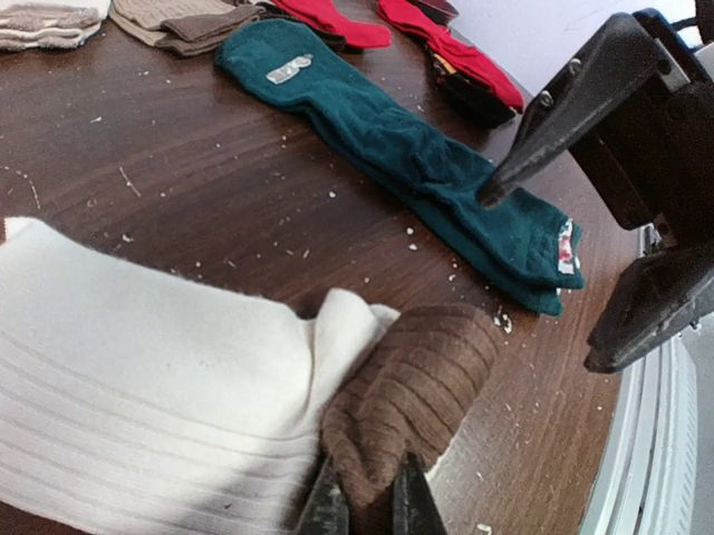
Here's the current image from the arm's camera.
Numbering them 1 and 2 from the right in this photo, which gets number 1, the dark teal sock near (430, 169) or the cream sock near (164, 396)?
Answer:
The dark teal sock.
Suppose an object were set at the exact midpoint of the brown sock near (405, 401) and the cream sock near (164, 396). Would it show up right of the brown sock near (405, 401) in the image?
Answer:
No.
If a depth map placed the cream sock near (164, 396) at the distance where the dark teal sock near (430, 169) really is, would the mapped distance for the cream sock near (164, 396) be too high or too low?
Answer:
Too high.
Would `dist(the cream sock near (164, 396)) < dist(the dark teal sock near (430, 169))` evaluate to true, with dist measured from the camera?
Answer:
Yes.
